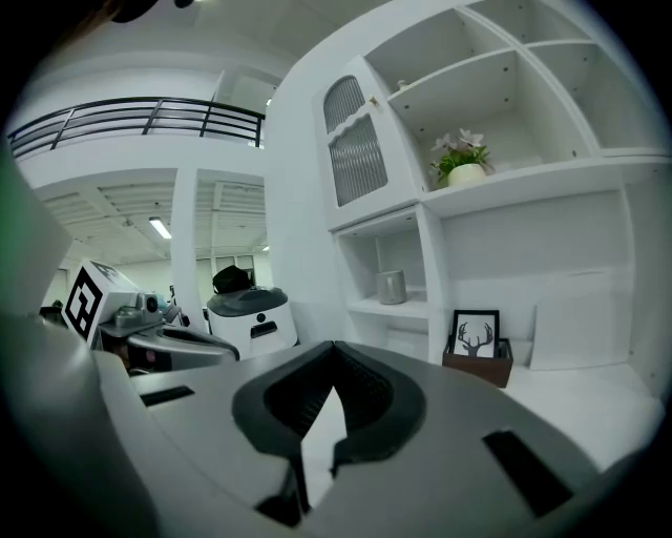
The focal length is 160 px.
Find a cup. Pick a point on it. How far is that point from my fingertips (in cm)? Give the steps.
Where the fingertips would meet: pixel (327, 341), depth: about 10.7 cm
Cup: pixel (392, 287), depth: about 41.9 cm
Ahead = object depth - fingertip depth = 41.9 - 10.7 = 31.2 cm
Right of the fingertips: about 15.7 cm
Down from the fingertips: about 0.2 cm
Straight-line distance = sqrt(ahead^2 + right^2 + down^2) = sqrt(31.2^2 + 15.7^2 + 0.2^2) = 34.9 cm
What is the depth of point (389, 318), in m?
0.66
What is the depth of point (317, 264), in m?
1.00
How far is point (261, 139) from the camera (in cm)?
187.9
